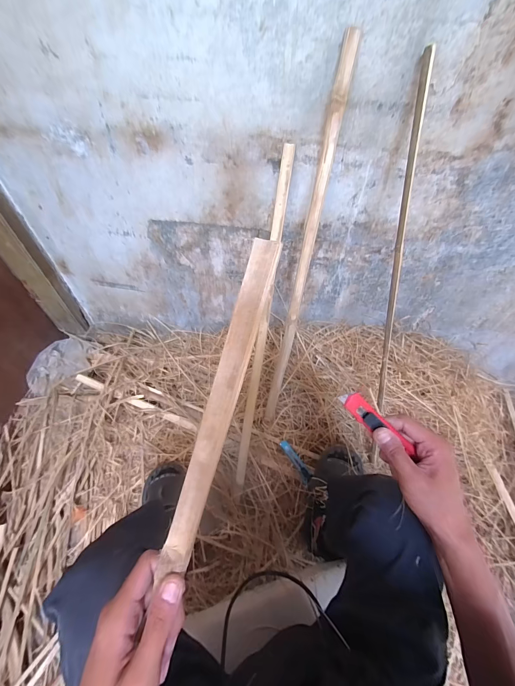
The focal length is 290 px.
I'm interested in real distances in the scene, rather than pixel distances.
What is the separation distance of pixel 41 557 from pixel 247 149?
1123mm

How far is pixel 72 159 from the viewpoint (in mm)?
687

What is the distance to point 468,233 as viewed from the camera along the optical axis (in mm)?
678

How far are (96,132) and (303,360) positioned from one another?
0.783 metres

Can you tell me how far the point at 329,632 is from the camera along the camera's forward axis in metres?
0.395

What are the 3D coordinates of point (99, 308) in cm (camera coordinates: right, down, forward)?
(-61.0, -13.2, 111.6)

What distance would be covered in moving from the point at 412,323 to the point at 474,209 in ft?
1.216

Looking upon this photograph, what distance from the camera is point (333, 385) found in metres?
0.902

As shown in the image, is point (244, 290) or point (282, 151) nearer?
point (244, 290)

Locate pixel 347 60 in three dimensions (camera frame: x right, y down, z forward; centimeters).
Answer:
(14.6, -45.8, 46.7)

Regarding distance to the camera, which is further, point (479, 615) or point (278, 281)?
point (278, 281)

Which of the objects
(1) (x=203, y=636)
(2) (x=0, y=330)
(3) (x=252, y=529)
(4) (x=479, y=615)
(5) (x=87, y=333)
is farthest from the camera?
(5) (x=87, y=333)

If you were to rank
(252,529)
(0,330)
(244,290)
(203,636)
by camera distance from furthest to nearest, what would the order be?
(0,330), (252,529), (203,636), (244,290)

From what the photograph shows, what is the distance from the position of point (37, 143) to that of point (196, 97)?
1.337 ft

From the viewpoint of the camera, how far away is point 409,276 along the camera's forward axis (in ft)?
2.614

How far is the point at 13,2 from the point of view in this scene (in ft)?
1.611

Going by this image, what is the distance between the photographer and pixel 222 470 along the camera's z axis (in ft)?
2.835

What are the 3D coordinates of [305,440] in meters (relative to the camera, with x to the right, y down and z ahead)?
(0.146, 0.296, 0.878)

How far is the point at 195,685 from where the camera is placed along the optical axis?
0.369m

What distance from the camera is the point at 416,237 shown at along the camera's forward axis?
0.708 metres

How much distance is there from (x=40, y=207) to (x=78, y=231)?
0.341 ft

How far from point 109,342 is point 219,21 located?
3.394 ft
